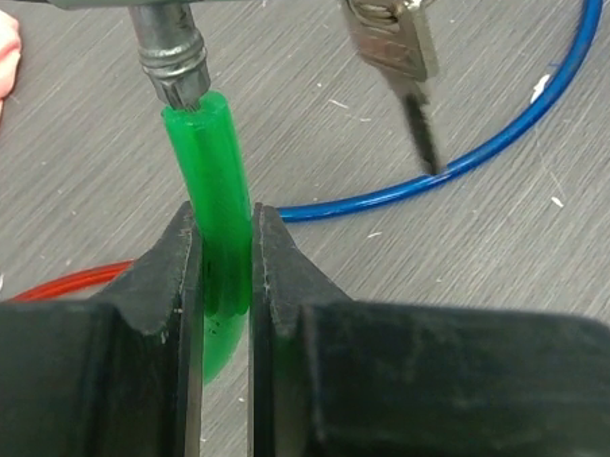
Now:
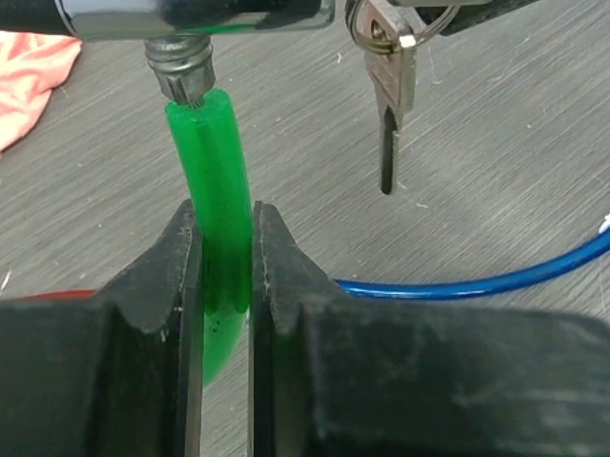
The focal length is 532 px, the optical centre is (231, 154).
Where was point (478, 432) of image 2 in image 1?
on the gripper
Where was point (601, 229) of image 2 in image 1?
[532, 100]
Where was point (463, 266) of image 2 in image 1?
[412, 165]
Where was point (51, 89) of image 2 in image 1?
[2, 99]
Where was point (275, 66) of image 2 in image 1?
[206, 24]
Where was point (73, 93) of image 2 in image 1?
[23, 98]
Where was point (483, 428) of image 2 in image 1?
on the gripper
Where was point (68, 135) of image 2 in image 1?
[27, 138]
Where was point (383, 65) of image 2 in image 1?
moved
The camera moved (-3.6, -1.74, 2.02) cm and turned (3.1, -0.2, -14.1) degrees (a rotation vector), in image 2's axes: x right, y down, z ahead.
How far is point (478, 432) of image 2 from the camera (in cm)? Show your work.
Same point in image 1: it moves with the camera, so can't triangulate
Depth by eye ≈ 3.1 cm
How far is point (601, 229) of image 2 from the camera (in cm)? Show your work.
Same point in image 1: (532, 100)
Lens distortion: small
Corrected for the turn = (532, 100) rotated by (-3.1, 0.2, 14.1) degrees = (535, 204)
Shift in x = 535 - 601 = -66 px
Pixels from centre = 535 - 231 = 304 px
Depth = (focal length * move right - pixels from centre * move ahead) / shift = (532 * (-3.6) - 304 * 2.02) / (-66) = (-1915.2 - 614.08) / (-66) = -2529.28 / (-66) = 38.3 cm
